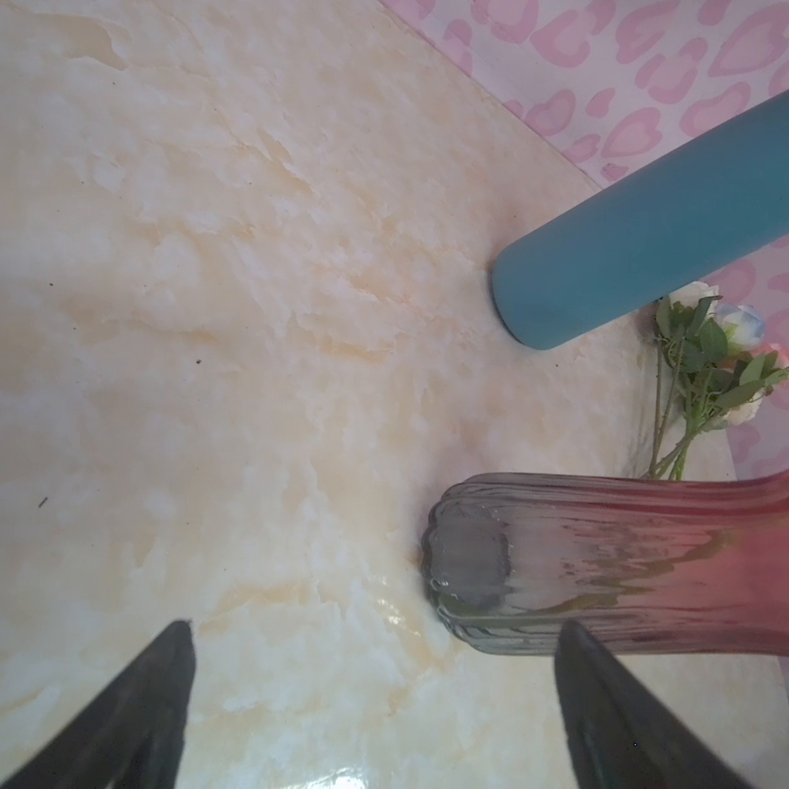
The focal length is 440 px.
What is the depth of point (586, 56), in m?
0.50
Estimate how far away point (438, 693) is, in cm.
27.0
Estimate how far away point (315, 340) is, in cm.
28.4
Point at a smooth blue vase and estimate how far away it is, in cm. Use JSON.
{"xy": [744, 185], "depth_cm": 26.2}
